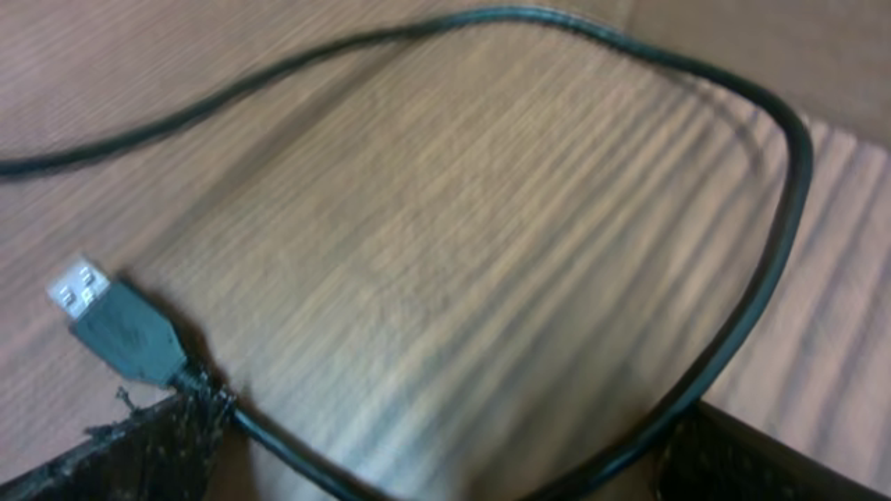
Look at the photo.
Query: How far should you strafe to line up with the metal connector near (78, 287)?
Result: left: 10 centimeters
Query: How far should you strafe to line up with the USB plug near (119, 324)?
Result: left: 8 centimeters
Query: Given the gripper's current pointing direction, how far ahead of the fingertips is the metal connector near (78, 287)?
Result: 3 centimeters
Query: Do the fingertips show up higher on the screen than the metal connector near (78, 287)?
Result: no
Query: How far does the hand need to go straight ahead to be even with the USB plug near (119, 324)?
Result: 2 centimeters
